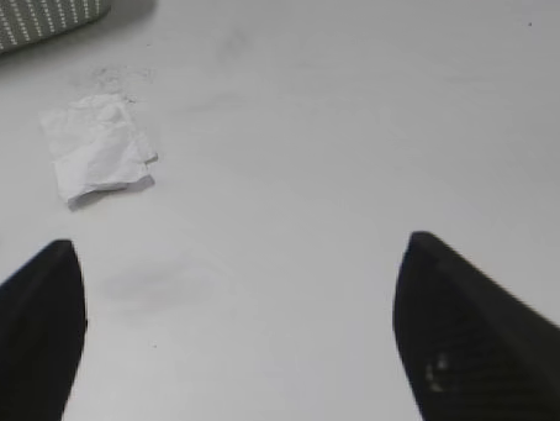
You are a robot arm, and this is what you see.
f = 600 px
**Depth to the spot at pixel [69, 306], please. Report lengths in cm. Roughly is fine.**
That's 11 cm.

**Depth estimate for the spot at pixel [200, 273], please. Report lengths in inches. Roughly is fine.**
14 in or so.

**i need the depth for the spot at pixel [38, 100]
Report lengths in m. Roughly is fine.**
Looks like 0.45 m.

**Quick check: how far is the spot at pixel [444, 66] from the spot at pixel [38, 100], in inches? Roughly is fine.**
About 12 in apart.

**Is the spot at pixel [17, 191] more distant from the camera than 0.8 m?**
no

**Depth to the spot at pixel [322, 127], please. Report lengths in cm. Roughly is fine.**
It's 43 cm away.

